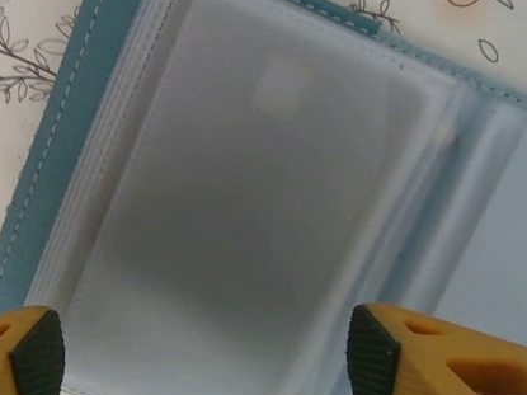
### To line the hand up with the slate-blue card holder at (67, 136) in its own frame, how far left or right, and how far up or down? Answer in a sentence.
Aligning the claw with the slate-blue card holder at (67, 136) in the tool frame takes 1.2 inches left and 1.0 inches up.

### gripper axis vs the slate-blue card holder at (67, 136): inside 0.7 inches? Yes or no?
no

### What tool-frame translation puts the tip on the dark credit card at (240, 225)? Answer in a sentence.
Your fingertips get to the dark credit card at (240, 225) if you move the hand 0.3 inches right, 0.4 inches up and 0.8 inches forward.

